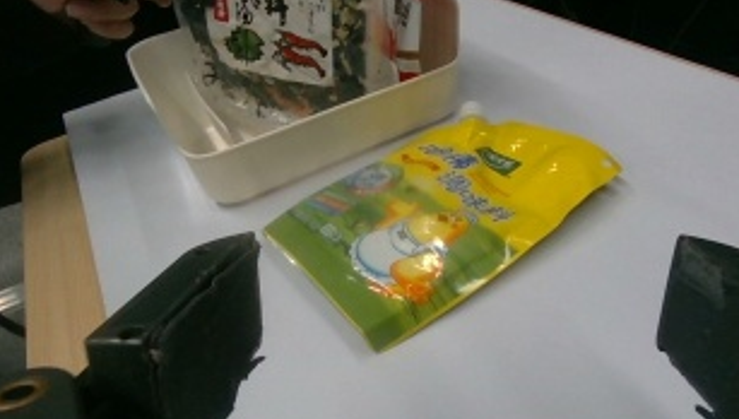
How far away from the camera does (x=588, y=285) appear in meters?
0.28

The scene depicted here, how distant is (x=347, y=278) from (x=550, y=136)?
0.592 feet

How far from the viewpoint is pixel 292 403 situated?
25.7 cm

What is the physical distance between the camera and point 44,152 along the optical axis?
0.56 m

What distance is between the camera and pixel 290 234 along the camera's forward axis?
330 millimetres

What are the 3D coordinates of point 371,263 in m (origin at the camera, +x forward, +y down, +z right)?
(0.293, 0.031, 0.002)

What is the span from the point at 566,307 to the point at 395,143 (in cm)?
20.3

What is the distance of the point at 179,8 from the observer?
1.343ft

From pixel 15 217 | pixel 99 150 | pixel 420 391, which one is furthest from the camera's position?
pixel 15 217

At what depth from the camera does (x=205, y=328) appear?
0.07 meters

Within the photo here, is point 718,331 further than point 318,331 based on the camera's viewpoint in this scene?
No

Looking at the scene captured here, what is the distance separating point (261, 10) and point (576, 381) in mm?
324

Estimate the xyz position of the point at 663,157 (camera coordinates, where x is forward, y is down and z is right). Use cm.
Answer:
(35.3, -3.6, 20.5)

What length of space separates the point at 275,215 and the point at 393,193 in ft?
0.31

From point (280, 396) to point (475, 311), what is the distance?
0.11 m

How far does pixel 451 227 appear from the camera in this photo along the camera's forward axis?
11.92 inches

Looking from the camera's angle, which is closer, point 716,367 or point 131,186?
point 716,367

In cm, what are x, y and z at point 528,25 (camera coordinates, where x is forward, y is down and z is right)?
(56.7, -19.9, 17.3)

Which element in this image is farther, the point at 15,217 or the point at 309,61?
the point at 15,217

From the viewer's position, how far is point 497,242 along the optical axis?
29.4 cm

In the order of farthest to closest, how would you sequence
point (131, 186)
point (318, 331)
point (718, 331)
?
point (131, 186) > point (318, 331) > point (718, 331)

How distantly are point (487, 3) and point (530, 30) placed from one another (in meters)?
0.10

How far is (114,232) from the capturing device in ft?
1.31
